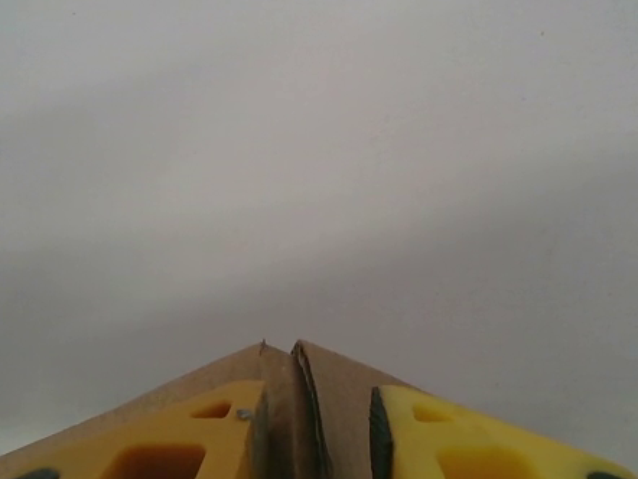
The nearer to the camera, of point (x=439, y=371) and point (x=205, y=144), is point (x=439, y=371).
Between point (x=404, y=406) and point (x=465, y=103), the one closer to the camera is point (x=404, y=406).
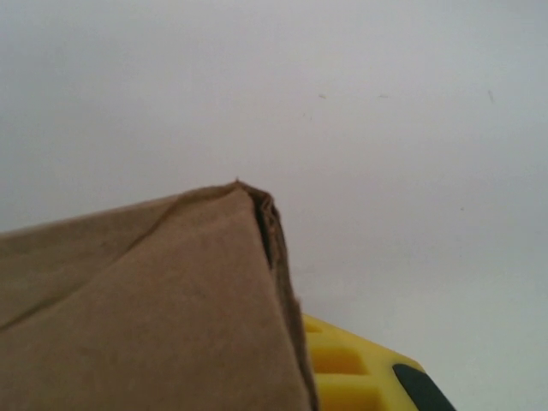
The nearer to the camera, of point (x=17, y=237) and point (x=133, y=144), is point (x=17, y=237).
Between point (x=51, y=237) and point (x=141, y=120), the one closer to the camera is point (x=51, y=237).
